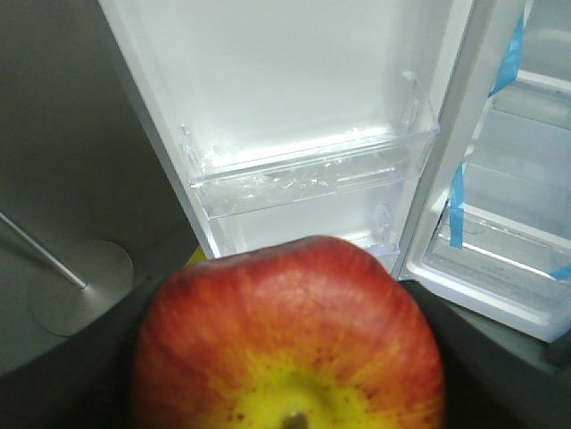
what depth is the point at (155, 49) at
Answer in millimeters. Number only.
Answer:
400
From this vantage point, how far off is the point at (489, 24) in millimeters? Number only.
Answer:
471
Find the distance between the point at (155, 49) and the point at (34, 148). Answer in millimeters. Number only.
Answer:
1482
